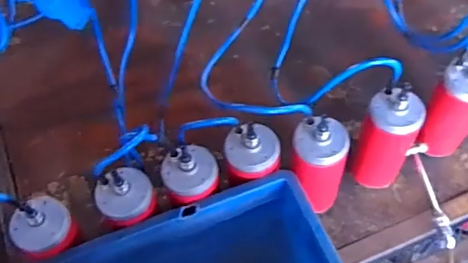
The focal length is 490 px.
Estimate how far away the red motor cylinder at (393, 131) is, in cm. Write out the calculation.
Edge pixels: (403, 87), (369, 189)
Actual size ≈ 16.3 cm
Size in pixels = √((403 − 369)² + (189 − 87)²) = 108 px
Distance = focal length × actual size / size in pixels = 490 × 16.3 / 108 = 74.0 cm
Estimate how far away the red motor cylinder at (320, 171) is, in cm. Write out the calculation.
Edge pixels: (333, 118), (315, 212)
Actual size ≈ 14.3 cm
Size in pixels = √((333 − 315)² + (212 − 118)²) = 96 px
Distance = focal length × actual size / size in pixels = 490 × 14.3 / 96 = 73.0 cm
